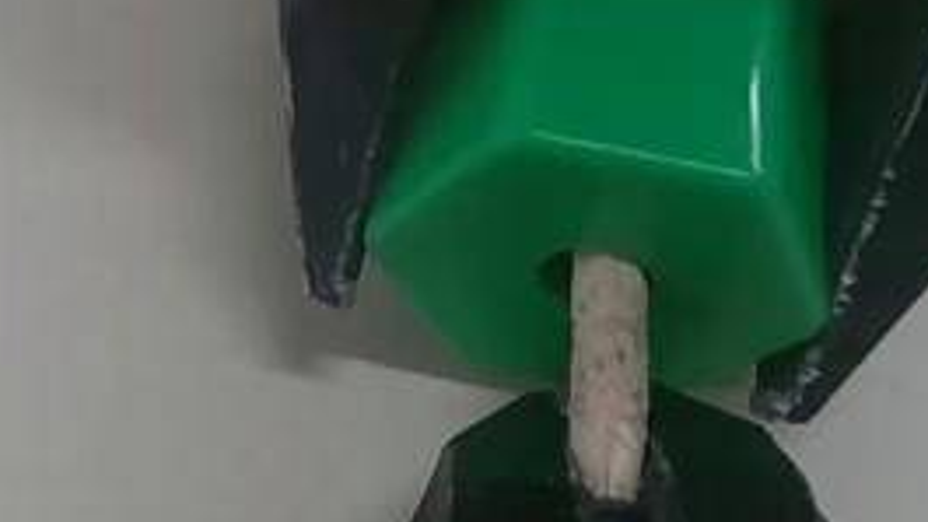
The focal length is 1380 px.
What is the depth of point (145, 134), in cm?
11.4
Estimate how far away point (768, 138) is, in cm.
8.3
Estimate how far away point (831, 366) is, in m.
0.094
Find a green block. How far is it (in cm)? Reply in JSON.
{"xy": [621, 99], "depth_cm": 8.4}
